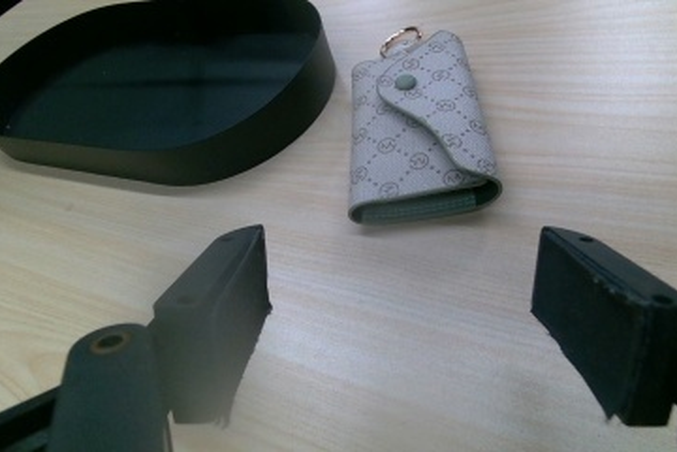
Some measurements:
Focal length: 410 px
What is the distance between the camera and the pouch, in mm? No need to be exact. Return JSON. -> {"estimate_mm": 184}
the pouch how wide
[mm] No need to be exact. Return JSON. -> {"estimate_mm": 63}
